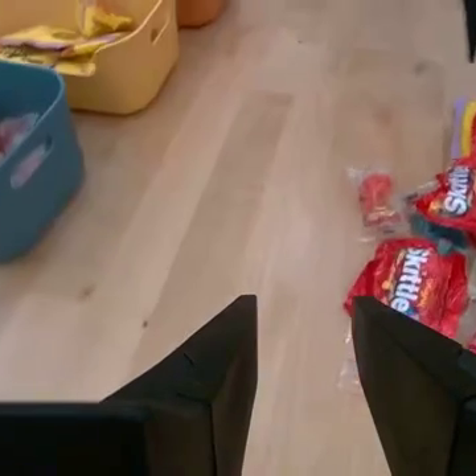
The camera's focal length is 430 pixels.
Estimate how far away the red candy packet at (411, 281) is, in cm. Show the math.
Actual size ≈ 6.6 cm
Edges: (363, 270), (467, 295)
Size in the image = √((467 - 363)² + (295 - 270)²) = 107 px
Depth = focal length · actual size / size in the image = 430 · 6.6 / 107 = 26.5 cm
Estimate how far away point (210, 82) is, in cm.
43.6
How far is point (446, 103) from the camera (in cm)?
40.4
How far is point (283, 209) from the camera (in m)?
0.337
